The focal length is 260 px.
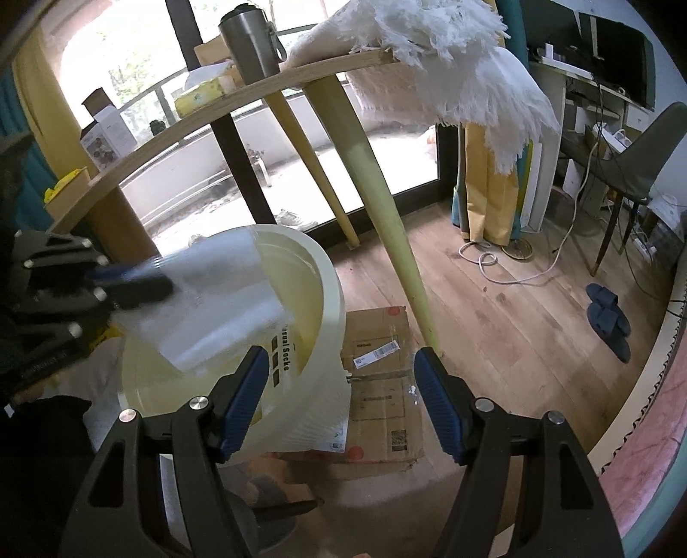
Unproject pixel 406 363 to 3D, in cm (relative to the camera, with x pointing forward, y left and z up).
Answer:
(37.1, -9.6, -11.7)

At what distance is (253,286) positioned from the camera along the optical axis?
0.590ft

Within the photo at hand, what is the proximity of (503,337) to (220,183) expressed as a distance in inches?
81.60

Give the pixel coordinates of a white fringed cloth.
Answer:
(451, 64)

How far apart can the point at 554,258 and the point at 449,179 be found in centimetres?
59.2

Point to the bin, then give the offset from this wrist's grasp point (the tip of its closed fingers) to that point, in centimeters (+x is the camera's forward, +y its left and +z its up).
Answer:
[330,279], offset (5.8, 0.8, 4.0)

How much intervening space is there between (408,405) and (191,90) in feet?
2.295

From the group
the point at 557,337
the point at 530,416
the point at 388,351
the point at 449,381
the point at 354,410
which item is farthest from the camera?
the point at 557,337

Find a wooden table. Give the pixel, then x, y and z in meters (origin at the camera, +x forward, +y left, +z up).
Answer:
[257, 89], at (0.156, 0.065, 0.150)

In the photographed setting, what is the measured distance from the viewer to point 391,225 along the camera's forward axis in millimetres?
387

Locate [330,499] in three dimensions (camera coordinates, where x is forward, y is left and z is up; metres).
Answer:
(0.490, 0.026, -0.527)

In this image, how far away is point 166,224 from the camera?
171.2 cm

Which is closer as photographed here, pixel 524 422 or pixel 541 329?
pixel 524 422

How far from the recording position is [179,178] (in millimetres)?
1708

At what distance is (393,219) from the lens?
0.382 m

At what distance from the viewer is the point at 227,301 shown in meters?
0.174

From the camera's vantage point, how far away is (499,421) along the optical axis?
6.2cm

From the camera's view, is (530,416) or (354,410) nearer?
(354,410)

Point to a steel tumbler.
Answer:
[253, 38]

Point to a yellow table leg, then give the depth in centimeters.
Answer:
[386, 223], 38.5 centimeters

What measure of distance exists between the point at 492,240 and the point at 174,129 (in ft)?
3.404

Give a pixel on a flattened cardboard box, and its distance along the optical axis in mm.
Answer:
(381, 386), 358 mm

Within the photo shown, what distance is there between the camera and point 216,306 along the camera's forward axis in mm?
170
